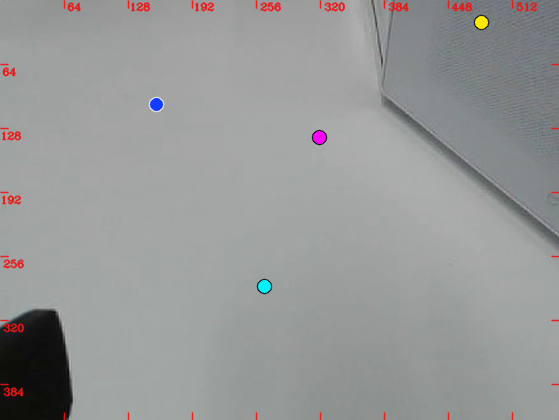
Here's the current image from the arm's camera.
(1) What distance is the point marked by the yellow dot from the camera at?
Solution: It's roughly 15.5 inches from the lens.
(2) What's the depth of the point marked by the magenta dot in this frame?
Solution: Maybe 19.4 inches.
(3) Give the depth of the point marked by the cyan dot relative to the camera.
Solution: The depth is 15.8 inches.
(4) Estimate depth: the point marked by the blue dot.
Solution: Roughly 20.5 inches from the viewpoint.
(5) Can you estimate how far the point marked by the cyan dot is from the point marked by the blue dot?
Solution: Looks like 7.9 inches.
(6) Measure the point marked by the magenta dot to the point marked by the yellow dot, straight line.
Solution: About 6.0 inches, straight-line.
